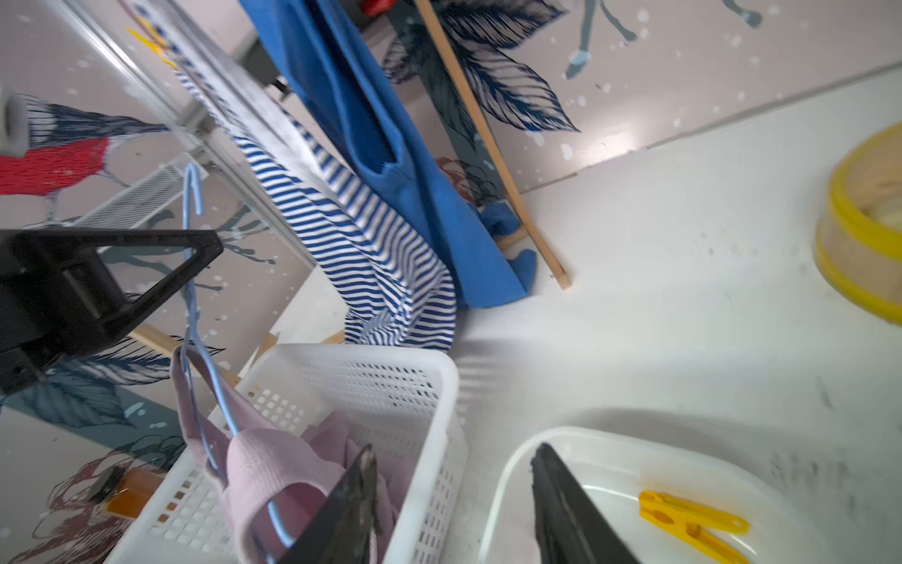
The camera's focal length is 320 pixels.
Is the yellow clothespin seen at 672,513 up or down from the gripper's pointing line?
down

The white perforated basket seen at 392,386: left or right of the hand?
left

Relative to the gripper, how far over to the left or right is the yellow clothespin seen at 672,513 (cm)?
13.9 cm right

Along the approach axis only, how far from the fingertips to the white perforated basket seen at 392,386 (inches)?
about 7.5 in

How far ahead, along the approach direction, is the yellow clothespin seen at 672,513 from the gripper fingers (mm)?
about 56 mm

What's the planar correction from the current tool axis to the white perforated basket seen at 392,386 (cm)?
6.5 cm left, then 15.7 cm down

